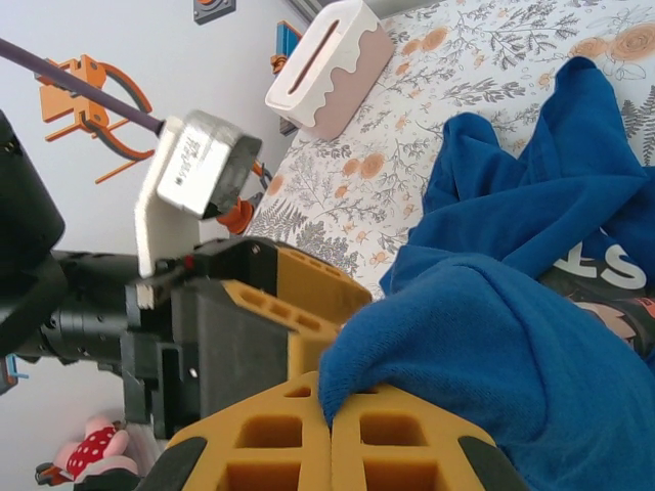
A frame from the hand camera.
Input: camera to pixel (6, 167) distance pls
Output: Roughly 159 millimeters.
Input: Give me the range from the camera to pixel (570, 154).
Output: Around 319 millimeters.
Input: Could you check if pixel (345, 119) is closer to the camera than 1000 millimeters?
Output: yes
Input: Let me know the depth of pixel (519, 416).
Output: Estimated at 90 millimeters.
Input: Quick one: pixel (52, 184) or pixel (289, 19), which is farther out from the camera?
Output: That's pixel (289, 19).
